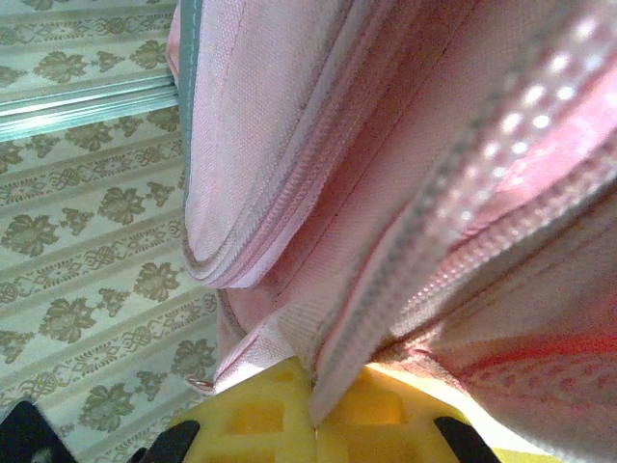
| estimated depth of the zip teeth at (501,145) | 2.1 in |
| the zip teeth at (501,145) / the point at (470,333) distance | 1.8 in |
| the point at (31,313) distance to camera | 21.1 in |
| measured depth of the point at (359,315) | 2.7 in |
| depth at the point at (385,422) | 2.7 in |
| depth reading for the point at (5,247) | 21.5 in |
